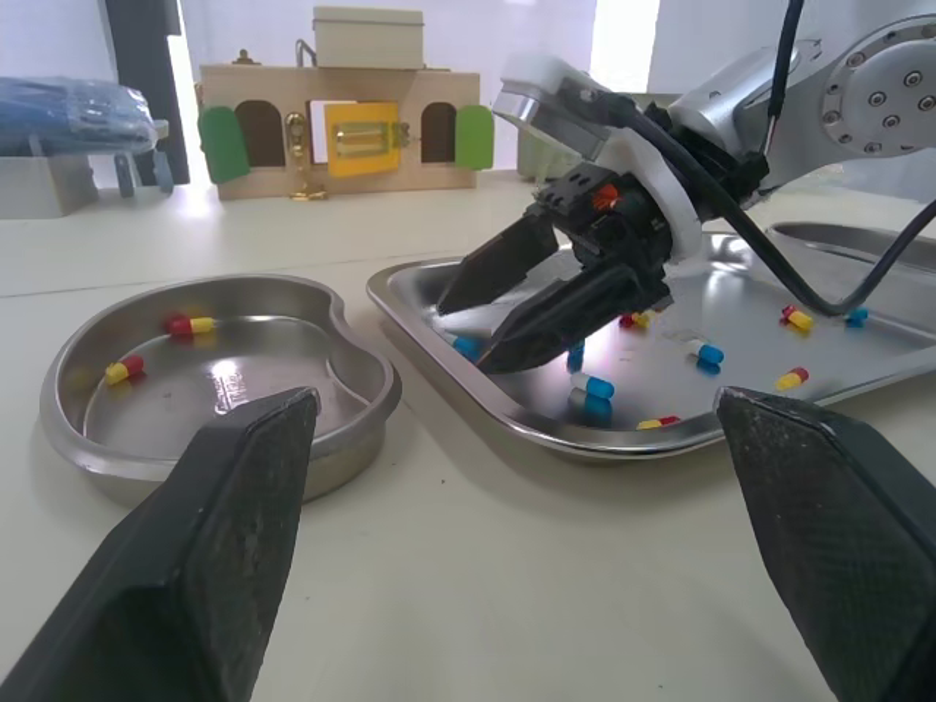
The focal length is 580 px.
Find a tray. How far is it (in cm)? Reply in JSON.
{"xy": [281, 337], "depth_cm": 28.2}
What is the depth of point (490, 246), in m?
0.286
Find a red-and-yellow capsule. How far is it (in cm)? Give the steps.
Position in the image: (125, 369)
Edge pixels: (105, 377), (142, 360)
Apparent size = √((142 − 105)² + (377 − 360)²) = 41 px
True size ≈ 1.6 cm
Depth = focal length × true size / apparent size = 580 × 1.6 / 41 = 22.6 cm
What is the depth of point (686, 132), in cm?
23.8
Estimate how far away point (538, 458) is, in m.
0.201
